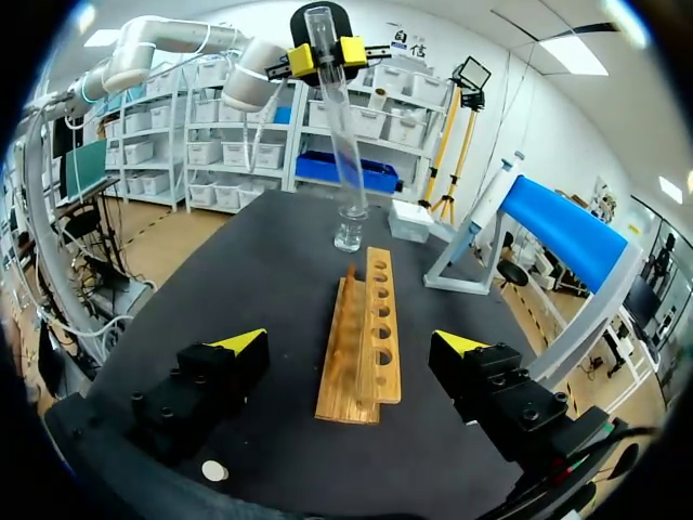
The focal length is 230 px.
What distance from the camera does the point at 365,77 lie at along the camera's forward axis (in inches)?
58.59

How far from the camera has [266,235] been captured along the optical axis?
1.618ft

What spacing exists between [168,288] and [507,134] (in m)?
3.018

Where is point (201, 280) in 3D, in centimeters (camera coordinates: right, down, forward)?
(-25.6, 4.6, 33.2)

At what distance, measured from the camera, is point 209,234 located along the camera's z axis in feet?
5.801

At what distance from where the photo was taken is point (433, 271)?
1.419ft

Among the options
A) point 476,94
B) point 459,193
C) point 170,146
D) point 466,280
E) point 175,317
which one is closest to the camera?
point 175,317

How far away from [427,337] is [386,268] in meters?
0.131

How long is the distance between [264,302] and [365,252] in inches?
10.13

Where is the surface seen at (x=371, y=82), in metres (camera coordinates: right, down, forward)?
(0.178, -1.444, 1.543)

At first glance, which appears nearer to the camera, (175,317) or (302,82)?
(175,317)

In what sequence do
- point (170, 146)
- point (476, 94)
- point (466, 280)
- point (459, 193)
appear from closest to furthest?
point (466, 280)
point (476, 94)
point (170, 146)
point (459, 193)

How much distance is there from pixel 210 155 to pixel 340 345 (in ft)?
7.537

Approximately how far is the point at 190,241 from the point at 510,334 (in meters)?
2.150

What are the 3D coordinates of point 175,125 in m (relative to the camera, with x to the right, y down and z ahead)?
(-1.962, -1.435, 1.688)

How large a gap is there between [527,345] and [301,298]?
1.446 ft

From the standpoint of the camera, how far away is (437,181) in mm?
2253

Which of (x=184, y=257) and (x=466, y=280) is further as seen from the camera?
(x=184, y=257)

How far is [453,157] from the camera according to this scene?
2.108 m

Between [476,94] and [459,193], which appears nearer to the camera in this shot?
[476,94]

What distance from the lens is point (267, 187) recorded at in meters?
2.035

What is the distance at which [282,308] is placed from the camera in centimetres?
32.6

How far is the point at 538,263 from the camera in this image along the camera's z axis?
2133 millimetres
